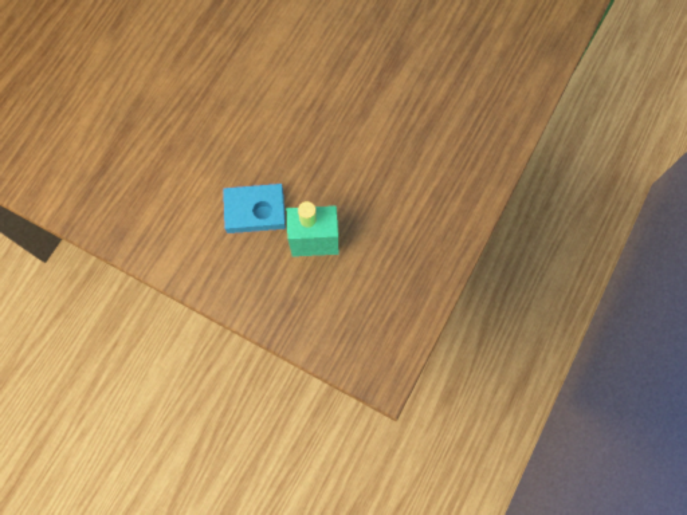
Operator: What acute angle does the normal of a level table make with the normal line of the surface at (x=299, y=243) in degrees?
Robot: 88
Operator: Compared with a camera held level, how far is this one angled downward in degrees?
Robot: 73
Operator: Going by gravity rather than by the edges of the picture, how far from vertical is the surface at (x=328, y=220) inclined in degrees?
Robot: 90
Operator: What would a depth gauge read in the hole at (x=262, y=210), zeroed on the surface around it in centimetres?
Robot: 1.9
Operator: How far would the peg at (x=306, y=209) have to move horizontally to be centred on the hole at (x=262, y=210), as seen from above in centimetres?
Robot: 7.4
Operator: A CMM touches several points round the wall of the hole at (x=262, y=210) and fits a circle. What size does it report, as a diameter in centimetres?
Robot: 2.7
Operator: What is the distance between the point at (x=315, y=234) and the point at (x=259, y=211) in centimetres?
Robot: 12.6
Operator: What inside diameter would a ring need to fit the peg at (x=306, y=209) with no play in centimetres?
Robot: 2.1
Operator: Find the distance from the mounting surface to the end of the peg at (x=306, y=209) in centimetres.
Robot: 3.5
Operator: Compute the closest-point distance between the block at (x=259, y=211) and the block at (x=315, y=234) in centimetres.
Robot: 0.8
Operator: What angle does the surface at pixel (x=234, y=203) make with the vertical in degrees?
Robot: 90
